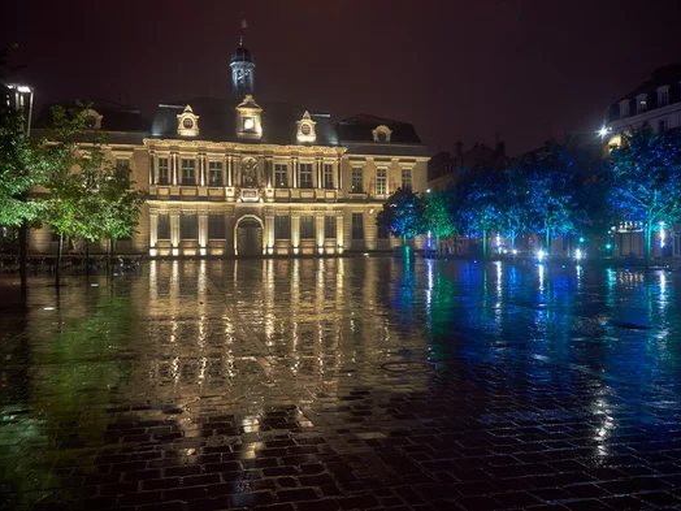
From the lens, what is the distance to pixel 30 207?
15.7m

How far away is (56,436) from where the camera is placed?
5.33m

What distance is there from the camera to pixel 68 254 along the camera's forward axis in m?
40.2

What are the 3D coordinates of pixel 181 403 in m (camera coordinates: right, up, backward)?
(-1.68, -1.56, -6.44)

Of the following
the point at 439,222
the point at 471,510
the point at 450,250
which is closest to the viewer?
the point at 471,510

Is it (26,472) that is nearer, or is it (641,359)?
(26,472)

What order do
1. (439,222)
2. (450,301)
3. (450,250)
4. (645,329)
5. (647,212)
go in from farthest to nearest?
1. (450,250)
2. (439,222)
3. (647,212)
4. (450,301)
5. (645,329)

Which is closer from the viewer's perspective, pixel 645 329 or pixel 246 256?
pixel 645 329

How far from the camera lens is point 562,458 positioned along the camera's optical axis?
4.82 metres

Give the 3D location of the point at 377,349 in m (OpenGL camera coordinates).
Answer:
(0.58, -1.47, -9.72)

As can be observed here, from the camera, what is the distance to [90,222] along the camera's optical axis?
24.2m

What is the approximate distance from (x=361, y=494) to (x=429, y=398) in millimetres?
2687

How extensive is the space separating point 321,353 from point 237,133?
2230 inches

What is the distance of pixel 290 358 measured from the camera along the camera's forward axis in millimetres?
8983

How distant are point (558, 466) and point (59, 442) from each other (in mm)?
4045

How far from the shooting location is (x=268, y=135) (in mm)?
64440

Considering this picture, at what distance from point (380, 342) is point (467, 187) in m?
41.9

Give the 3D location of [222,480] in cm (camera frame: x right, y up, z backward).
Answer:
(-84, -160, -437)

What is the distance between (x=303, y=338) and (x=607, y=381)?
505cm

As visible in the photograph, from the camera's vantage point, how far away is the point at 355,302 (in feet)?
55.6

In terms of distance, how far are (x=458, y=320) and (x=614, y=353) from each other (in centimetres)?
408

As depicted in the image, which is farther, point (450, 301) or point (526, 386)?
point (450, 301)

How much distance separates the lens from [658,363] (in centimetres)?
852
